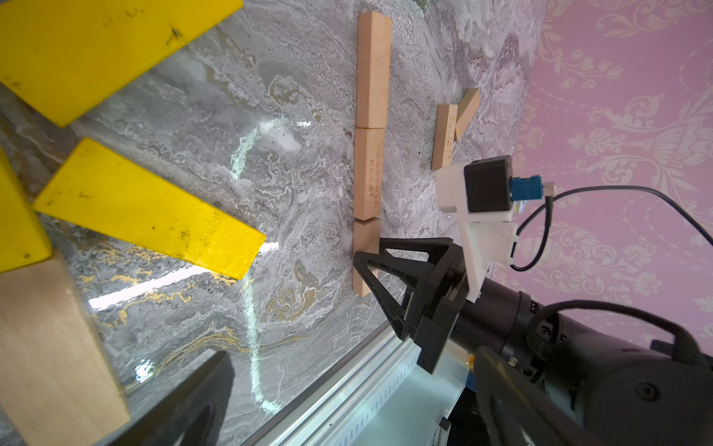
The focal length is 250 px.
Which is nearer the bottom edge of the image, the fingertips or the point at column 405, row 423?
the point at column 405, row 423

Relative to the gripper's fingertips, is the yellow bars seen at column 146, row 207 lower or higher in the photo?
higher

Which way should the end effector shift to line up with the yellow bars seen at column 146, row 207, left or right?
left

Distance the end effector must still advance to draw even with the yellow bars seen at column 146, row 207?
approximately 3.9 centimetres

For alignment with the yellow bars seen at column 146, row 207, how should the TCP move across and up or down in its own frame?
left: 9.2 centimetres, up: 4.2 centimetres

